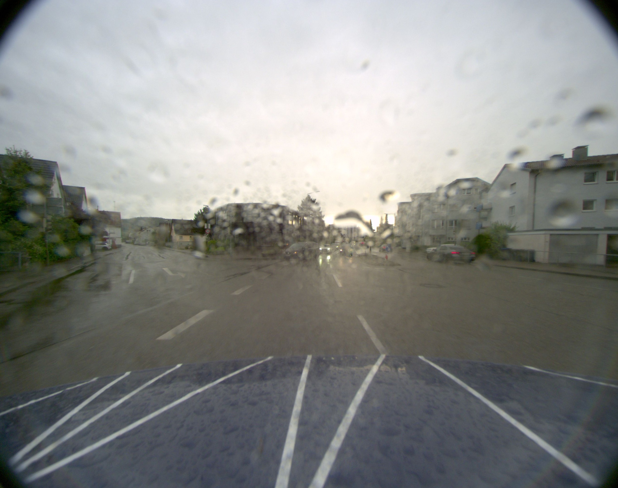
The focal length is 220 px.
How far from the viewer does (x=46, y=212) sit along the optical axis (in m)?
13.7

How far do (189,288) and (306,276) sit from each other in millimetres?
5049

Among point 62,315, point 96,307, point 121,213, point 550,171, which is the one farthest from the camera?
point 121,213

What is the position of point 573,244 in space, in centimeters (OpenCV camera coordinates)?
(1792, -11, 1478)

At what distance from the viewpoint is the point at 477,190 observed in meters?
38.4

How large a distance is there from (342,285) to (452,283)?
4.49 m

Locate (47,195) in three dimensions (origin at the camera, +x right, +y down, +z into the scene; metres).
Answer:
(-18.55, -3.62, 15.31)

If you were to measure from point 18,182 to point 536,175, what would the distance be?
1662 inches

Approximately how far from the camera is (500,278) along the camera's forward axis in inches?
381

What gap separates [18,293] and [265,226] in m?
28.4

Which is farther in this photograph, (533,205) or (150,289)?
(533,205)

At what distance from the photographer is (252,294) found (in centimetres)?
708

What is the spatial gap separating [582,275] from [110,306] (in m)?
18.4

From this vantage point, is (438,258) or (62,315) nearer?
(62,315)

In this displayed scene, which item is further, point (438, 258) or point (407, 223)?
point (407, 223)

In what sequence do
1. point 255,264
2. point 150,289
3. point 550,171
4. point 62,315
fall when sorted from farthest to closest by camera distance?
point 550,171 > point 255,264 > point 150,289 > point 62,315

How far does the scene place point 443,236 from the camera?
40.3 metres

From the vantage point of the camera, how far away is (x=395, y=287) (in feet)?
26.7

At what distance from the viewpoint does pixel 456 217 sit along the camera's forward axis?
129 feet

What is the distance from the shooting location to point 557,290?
7.22 metres

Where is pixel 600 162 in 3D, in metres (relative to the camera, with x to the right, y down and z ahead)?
(27.64, -8.03, 20.67)

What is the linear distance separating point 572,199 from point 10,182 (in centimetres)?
4460

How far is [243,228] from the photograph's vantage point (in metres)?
35.3
